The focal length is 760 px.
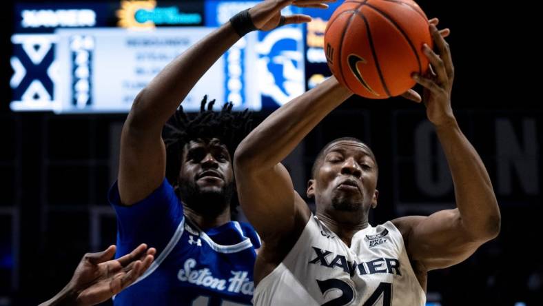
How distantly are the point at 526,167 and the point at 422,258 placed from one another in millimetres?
6231

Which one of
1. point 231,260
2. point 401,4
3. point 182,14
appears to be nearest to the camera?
point 401,4

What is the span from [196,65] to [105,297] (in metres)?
0.91

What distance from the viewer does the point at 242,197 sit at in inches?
120

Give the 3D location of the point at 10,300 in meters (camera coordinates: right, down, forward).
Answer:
(-2.79, 1.58, 8.09)

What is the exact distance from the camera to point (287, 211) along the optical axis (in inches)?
124

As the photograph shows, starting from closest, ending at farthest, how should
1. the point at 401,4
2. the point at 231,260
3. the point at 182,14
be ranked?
1. the point at 401,4
2. the point at 231,260
3. the point at 182,14

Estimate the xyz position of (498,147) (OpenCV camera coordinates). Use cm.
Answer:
(276, -7, 920)

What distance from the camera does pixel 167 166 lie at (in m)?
3.95

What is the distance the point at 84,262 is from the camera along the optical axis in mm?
2576

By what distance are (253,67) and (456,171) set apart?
16.9 ft

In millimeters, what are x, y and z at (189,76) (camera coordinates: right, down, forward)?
(-309, -289, 2840)

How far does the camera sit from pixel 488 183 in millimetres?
3047

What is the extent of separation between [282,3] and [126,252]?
125 centimetres

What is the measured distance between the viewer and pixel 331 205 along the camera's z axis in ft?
11.3

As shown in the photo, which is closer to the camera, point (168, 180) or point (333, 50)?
point (333, 50)

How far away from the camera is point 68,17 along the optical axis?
26.1 ft

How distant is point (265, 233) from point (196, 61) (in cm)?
79

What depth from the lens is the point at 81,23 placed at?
798 centimetres

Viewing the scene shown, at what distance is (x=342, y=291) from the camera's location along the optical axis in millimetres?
3100

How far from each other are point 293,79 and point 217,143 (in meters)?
4.22

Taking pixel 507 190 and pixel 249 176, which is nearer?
pixel 249 176

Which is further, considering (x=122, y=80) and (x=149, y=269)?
(x=122, y=80)
